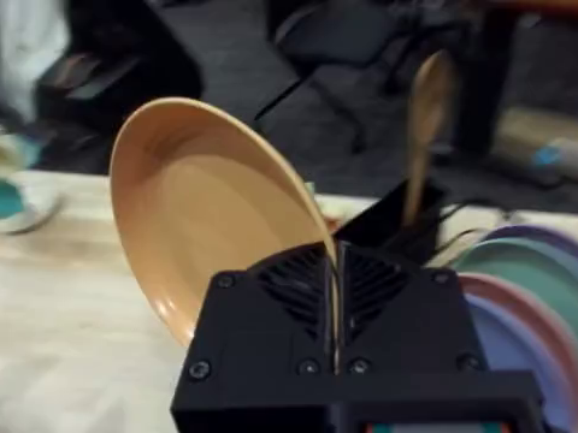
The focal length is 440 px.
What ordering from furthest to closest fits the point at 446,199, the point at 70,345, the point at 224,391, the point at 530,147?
1. the point at 530,147
2. the point at 70,345
3. the point at 446,199
4. the point at 224,391

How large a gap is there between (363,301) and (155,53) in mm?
1550

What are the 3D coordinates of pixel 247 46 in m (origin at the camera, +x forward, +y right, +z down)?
(2.844, -0.262, -1.094)

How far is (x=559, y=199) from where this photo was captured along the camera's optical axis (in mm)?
1668

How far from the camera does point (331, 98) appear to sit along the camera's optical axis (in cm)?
196.6

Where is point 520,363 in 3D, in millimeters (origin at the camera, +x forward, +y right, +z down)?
(366, 200, 128)

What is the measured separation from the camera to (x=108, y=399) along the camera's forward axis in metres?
0.535

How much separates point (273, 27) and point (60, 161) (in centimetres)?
110.5

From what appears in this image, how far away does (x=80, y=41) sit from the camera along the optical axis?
139.6cm

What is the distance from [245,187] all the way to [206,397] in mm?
133

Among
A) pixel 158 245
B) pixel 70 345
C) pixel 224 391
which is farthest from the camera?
pixel 70 345

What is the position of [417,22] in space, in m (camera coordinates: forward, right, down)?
(2.306, 0.691, -1.050)

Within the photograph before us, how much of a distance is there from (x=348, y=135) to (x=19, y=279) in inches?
65.94

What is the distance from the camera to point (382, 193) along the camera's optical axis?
6.057ft

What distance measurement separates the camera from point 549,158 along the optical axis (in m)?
1.702

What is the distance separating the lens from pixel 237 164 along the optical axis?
0.748ft

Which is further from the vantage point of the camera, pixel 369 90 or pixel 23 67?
pixel 369 90

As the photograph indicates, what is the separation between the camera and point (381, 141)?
2061 mm

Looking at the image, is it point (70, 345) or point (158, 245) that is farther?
point (70, 345)

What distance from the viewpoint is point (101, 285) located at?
647mm

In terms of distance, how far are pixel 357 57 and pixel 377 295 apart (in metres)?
1.751

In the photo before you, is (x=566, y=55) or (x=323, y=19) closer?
(x=323, y=19)

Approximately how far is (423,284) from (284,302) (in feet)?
0.161
